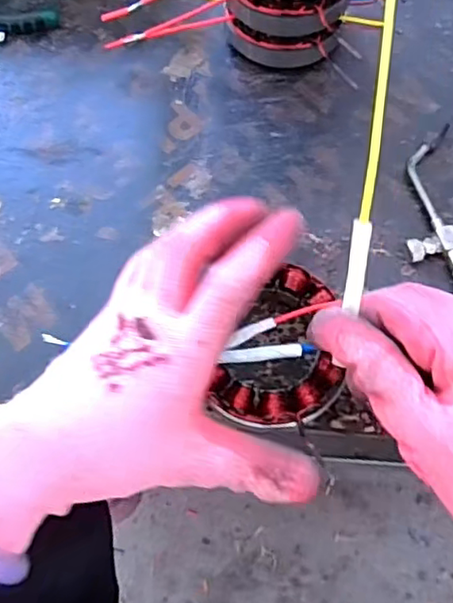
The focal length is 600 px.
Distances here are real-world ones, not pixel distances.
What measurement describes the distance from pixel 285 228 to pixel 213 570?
69.6 centimetres

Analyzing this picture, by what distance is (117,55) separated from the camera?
1.375ft

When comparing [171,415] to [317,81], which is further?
[317,81]

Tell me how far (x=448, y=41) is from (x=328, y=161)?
143 millimetres

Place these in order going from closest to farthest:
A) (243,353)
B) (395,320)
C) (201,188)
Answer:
(395,320), (243,353), (201,188)

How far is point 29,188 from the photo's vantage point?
38.5cm

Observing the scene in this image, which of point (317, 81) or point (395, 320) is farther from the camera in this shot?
point (317, 81)

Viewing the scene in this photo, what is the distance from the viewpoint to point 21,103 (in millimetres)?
404

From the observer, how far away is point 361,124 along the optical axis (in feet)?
1.289

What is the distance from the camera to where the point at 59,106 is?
40.7cm

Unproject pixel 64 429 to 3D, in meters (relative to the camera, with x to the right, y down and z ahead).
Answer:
(-0.068, 0.051, 0.260)

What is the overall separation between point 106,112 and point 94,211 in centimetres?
7.9

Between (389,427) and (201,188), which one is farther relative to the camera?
(201,188)

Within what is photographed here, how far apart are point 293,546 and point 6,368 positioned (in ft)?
2.003

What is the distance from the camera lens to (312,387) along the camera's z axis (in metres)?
0.316

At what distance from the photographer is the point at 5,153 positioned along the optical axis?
393mm

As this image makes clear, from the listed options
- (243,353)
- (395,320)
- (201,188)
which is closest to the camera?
(395,320)

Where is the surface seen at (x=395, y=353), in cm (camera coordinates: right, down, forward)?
(6.8, 1.9, 25.2)

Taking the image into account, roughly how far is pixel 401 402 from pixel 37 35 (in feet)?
1.197

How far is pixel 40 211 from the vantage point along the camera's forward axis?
1.246 ft

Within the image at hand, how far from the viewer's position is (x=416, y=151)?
382mm

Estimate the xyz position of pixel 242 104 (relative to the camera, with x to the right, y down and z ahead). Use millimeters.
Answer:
(11, -139, 400)

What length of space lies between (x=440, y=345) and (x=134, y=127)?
0.259 meters
